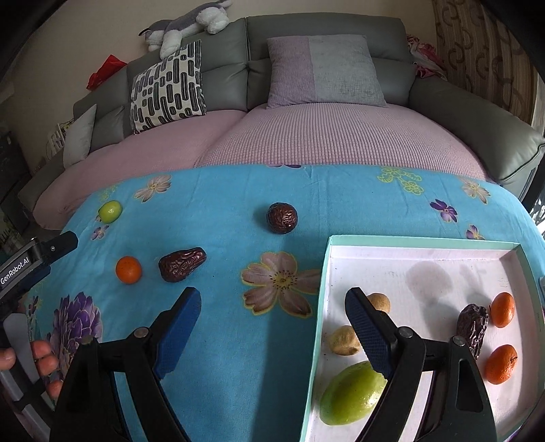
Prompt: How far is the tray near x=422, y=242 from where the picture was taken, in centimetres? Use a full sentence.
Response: The distance from the camera to the tray near x=422, y=242 is 16.6 centimetres.

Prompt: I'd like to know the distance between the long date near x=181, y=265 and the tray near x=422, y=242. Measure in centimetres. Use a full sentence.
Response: The distance separating the long date near x=181, y=265 and the tray near x=422, y=242 is roughly 24.6 centimetres.

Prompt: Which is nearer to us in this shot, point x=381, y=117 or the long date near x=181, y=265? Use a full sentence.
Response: In the comparison between point x=381, y=117 and the long date near x=181, y=265, the closer to the camera is the long date near x=181, y=265.

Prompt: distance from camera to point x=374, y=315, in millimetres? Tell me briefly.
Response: The distance from the camera to point x=374, y=315 is 83 millimetres.

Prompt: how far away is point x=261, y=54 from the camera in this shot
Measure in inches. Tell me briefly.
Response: From the lens, point x=261, y=54 is about 26.8 inches away.

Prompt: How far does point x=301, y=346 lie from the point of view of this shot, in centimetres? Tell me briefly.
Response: The depth of point x=301, y=346 is 15.0 centimetres.

